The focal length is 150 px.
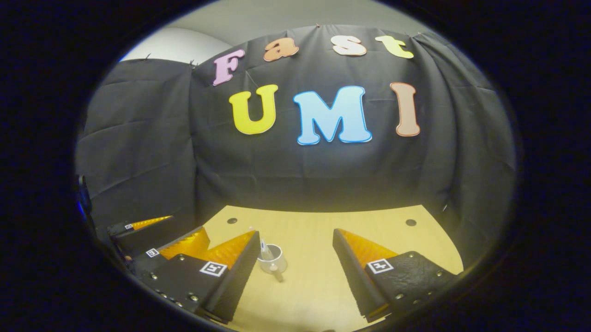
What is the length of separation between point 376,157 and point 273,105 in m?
0.523

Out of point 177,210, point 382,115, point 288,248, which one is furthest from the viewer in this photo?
point 177,210

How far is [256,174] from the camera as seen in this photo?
69.8 centimetres

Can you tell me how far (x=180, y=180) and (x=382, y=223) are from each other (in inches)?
43.38

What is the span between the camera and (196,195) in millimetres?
824

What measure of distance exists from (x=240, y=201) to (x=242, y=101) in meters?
0.598

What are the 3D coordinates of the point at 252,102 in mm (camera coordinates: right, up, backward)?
(-211, 369, -626)

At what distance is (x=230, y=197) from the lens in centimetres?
77.7

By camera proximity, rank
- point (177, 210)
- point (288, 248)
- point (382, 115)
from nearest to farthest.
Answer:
point (288, 248) → point (382, 115) → point (177, 210)

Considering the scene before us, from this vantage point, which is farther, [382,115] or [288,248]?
[382,115]

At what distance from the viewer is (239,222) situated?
58.5cm

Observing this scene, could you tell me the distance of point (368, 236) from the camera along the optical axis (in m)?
0.448

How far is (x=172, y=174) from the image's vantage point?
649 mm

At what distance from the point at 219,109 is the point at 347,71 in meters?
0.688

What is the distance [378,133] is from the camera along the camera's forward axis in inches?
21.51

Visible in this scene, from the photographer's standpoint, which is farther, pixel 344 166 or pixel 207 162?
pixel 207 162

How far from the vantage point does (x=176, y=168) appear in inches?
26.56

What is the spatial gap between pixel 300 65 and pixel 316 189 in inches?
26.25

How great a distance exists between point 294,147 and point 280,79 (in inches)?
14.93

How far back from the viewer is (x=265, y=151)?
661 millimetres

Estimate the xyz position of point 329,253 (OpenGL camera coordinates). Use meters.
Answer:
(0.104, -0.304, -0.395)

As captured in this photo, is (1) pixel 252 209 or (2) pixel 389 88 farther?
(1) pixel 252 209

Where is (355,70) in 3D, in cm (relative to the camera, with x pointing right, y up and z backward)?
(26.9, 51.9, -49.7)
